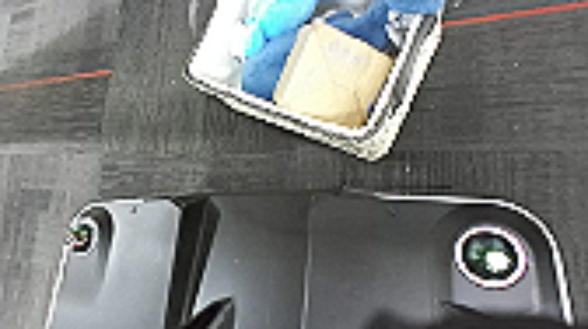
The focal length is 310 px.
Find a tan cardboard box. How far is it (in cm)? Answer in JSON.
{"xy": [334, 71], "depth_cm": 47.1}
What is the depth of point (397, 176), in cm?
57.9
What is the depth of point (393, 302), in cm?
30.6
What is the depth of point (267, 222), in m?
0.424
